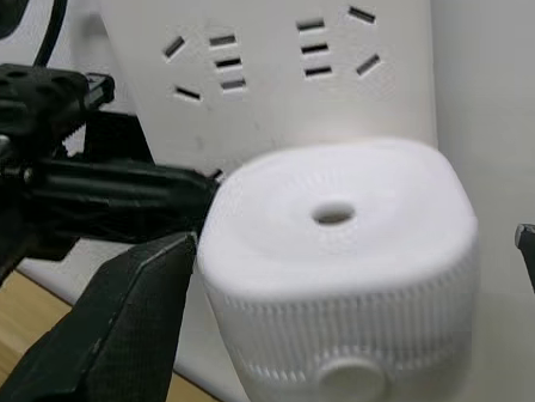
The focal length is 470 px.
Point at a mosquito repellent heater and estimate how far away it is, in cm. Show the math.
Pixel: (336, 269)
Opposite edges: (214, 311), (472, 311)
Size in pixels = 472 - 214 = 258 px
Actual size ≈ 4.8 cm
Distance = focal length * actual size / size in pixels = 470 * 4.8 / 258 = 8.7 cm
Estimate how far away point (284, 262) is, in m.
0.09
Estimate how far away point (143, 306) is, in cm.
7.4
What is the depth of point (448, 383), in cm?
9.1
